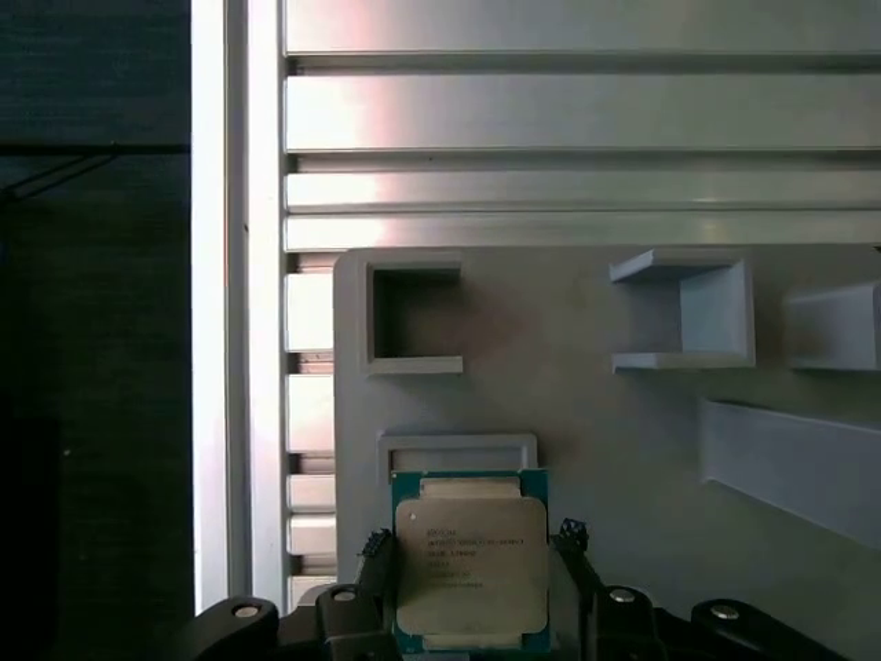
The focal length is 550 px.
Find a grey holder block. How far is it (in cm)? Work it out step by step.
Location: (710, 278)
Edges: (680, 247), (684, 369)
Apparent span = √((684 − 680)² + (369 − 247)²) = 122 px
True span ≈ 3.8 cm
Distance from the camera = focal length × true span / apparent span = 550 × 3.8 / 122 = 17.1 cm
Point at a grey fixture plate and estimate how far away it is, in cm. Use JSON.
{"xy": [537, 324], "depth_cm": 21.0}
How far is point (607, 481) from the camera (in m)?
0.209
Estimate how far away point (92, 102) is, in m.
1.064
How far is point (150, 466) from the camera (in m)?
1.033
